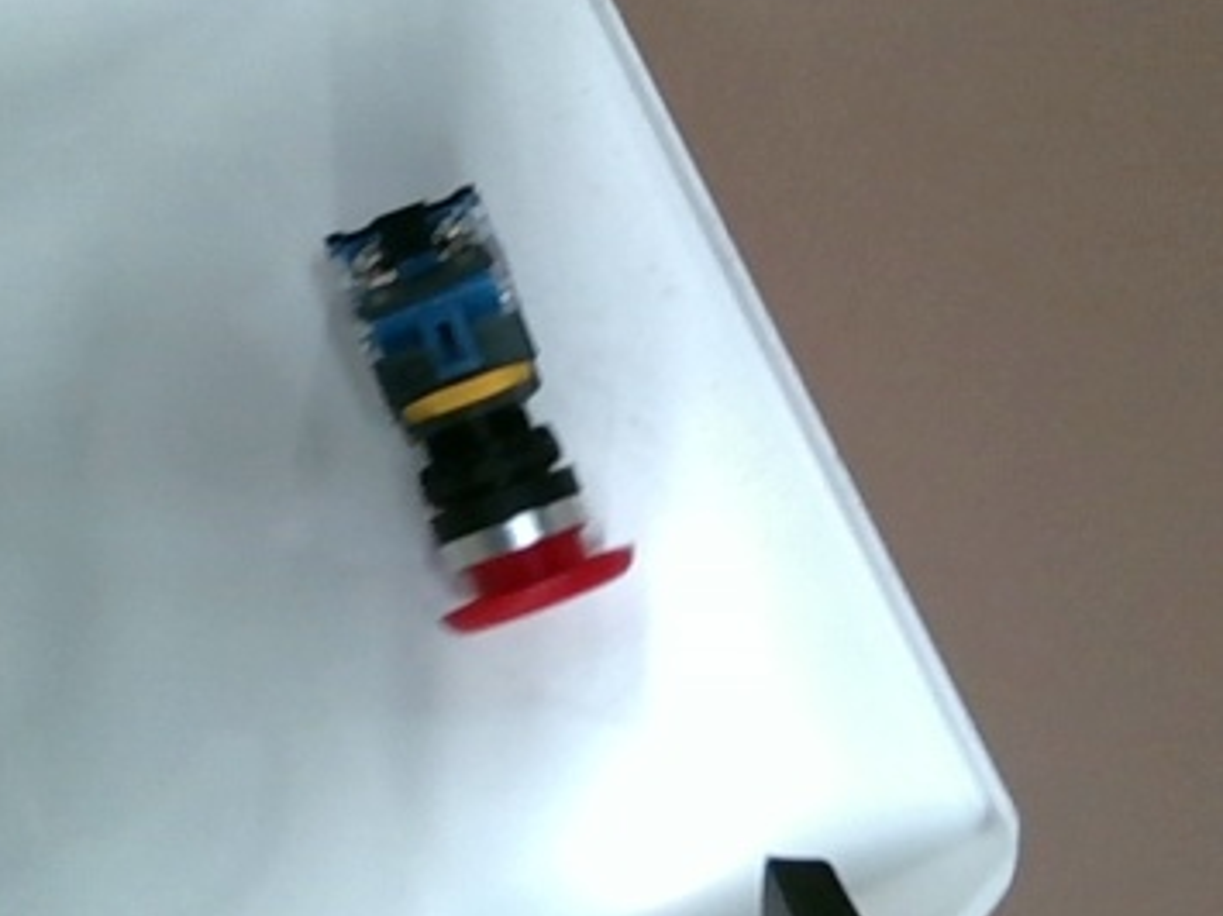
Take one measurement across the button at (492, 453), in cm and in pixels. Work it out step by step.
True size ≈ 7.8 cm
Opposite edges: (408, 209), (545, 606)
Size in the image = √((545 − 408)² + (606 − 209)²) = 420 px
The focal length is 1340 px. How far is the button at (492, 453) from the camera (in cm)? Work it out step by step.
Distance from the camera = focal length × true size / size in the image = 1340 × 7.8 / 420 = 24.9 cm
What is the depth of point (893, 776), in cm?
27.6
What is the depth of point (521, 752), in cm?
27.7
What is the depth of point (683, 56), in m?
0.42
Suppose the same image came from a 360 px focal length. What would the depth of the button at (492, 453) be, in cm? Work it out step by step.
Distance from the camera = focal length × true size / size in the image = 360 × 7.8 / 420 = 6.7 cm
